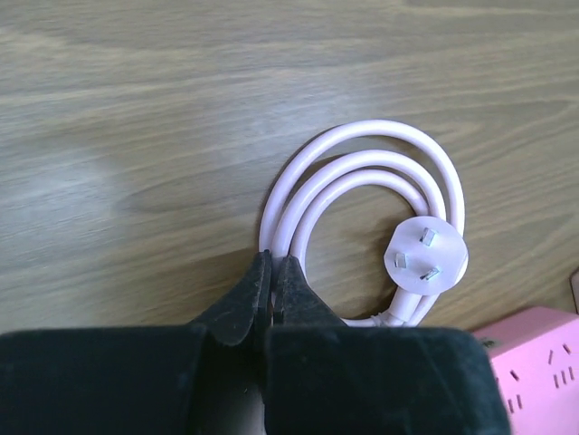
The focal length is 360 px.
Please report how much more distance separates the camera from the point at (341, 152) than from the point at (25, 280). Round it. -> ~4 centimetres
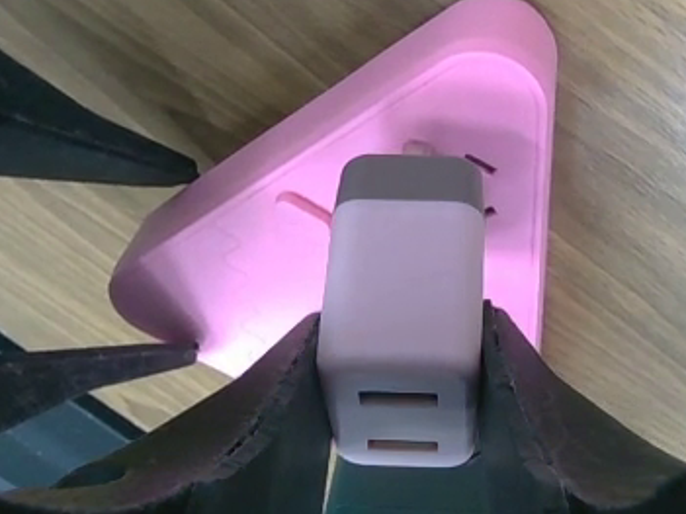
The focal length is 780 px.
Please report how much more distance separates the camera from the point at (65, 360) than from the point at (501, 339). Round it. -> ~6 centimetres
